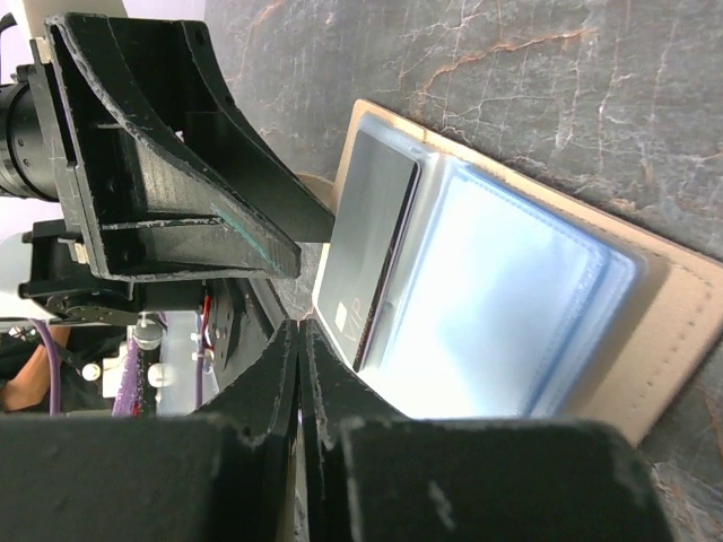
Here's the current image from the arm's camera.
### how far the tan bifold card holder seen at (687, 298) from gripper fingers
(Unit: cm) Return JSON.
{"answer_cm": 9.5}

